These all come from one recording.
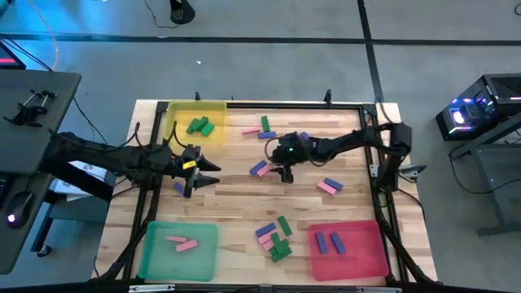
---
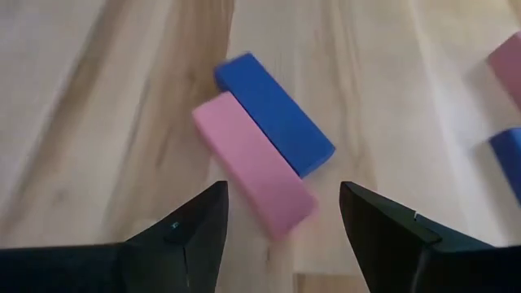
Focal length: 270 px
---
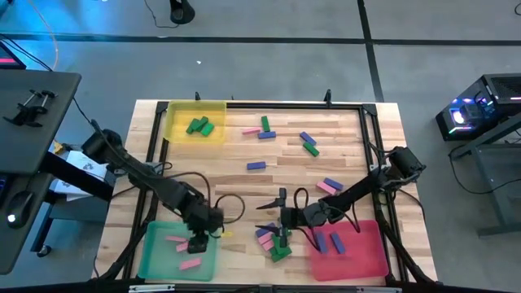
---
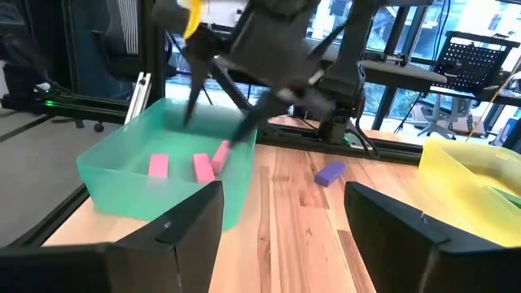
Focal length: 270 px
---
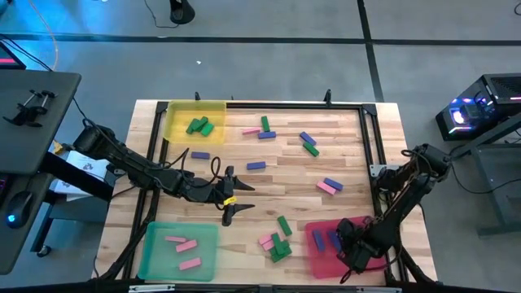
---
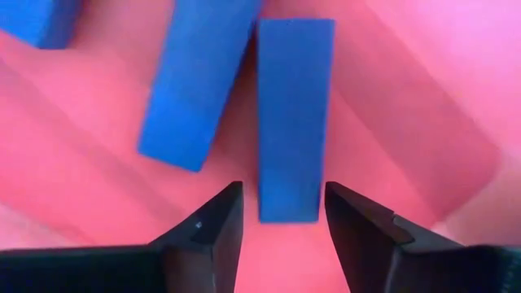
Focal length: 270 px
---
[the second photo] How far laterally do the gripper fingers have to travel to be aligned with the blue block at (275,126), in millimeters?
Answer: 6 mm to the left.
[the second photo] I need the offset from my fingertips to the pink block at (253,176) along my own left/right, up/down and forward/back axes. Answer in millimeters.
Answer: 17 mm to the left, 0 mm up and 12 mm forward.
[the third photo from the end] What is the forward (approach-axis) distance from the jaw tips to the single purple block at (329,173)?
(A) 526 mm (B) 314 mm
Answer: (B)
